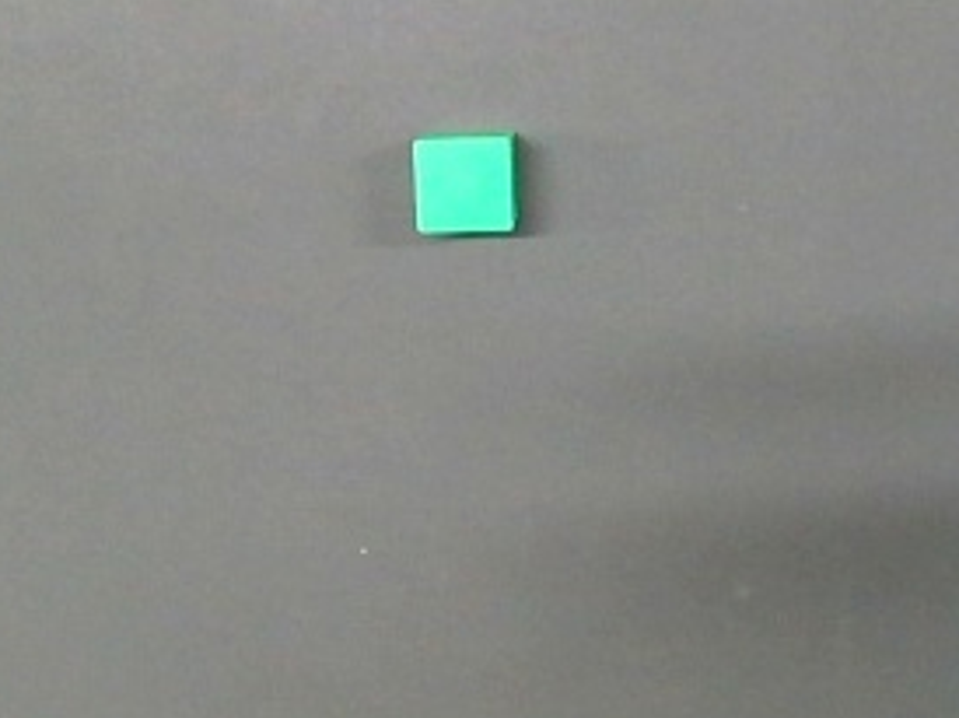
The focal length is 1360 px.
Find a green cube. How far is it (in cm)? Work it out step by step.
Position in the image: (463, 183)
Opposite edges: (411, 185), (523, 185)
Apparent size = 523 - 411 = 112 px
True size ≈ 4.2 cm
Distance from the camera = focal length * true size / apparent size = 1360 * 4.2 / 112 = 51.0 cm
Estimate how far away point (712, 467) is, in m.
0.560
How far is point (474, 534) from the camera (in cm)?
56.6
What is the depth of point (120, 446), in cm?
56.0
